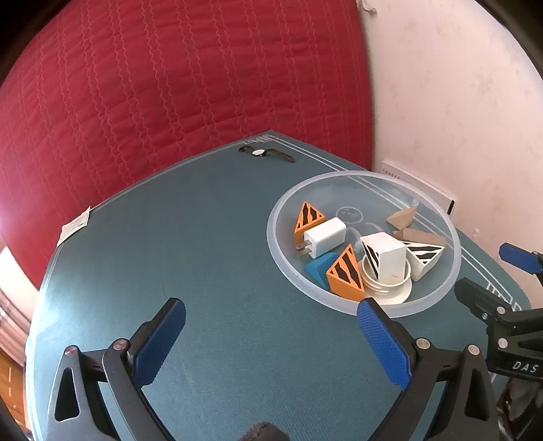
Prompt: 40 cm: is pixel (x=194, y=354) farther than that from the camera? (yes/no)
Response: no

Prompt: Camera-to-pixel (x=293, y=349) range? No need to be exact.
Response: 16 cm

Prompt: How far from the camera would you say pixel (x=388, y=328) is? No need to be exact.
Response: 8 cm

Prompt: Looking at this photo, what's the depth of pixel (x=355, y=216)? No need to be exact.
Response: 26 cm

